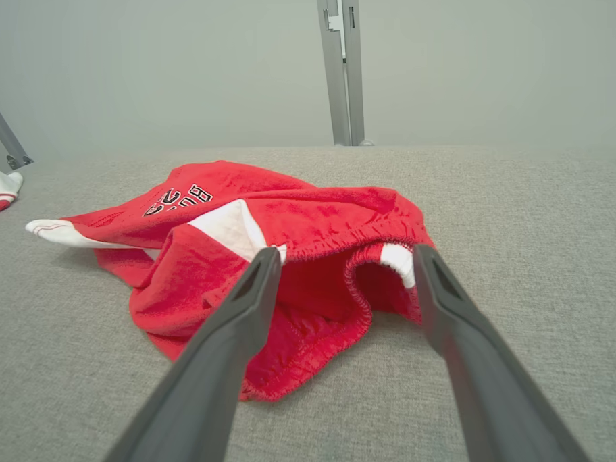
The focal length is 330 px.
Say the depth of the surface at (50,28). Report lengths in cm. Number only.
77.9

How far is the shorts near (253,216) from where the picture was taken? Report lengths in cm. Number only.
20.9

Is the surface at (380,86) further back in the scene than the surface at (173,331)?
yep

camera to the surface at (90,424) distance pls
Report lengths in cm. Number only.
18.7

